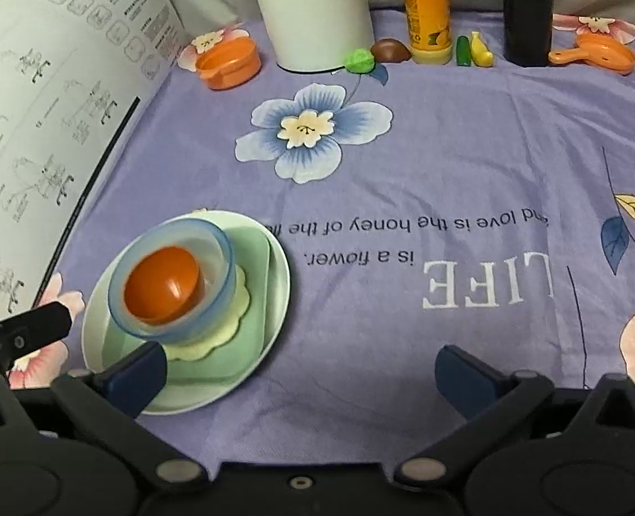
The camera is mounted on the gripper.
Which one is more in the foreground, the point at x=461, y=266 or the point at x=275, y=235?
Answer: the point at x=461, y=266
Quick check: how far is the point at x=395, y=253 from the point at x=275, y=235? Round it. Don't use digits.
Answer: ten centimetres
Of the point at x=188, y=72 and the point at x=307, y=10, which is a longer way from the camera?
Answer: the point at x=188, y=72
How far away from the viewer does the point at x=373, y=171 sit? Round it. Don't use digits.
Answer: thirty-eight centimetres
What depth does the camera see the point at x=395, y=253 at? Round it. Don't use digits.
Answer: thirty-two centimetres
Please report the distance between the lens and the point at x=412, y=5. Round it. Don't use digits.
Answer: forty-one centimetres
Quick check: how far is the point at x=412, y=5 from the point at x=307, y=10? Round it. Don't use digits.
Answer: thirteen centimetres
